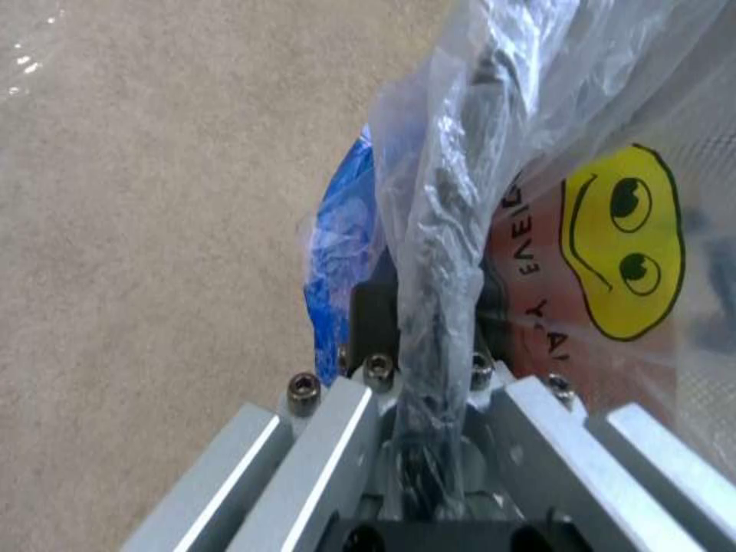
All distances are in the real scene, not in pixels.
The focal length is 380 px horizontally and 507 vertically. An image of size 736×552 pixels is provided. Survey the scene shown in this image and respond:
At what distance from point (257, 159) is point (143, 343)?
20.2 cm

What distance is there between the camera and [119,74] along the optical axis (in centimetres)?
43.5

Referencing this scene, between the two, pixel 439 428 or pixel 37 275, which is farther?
pixel 37 275

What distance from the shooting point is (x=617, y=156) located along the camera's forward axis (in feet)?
0.562

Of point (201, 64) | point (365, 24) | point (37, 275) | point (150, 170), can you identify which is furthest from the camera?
point (365, 24)

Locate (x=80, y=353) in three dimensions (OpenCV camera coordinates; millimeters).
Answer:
(-273, 57, 356)

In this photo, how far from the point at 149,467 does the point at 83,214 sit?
0.206m

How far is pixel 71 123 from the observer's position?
404mm

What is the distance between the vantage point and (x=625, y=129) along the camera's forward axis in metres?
0.162

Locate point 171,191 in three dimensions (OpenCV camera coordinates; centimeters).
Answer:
(-21.9, -6.9, 42.0)

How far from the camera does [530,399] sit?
83 millimetres

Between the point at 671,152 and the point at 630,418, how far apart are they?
0.129m

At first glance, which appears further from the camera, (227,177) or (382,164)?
(227,177)

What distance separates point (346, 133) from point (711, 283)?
1.370 feet

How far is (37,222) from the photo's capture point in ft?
1.218

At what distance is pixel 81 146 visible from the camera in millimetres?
402

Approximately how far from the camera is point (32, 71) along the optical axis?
40.5 centimetres
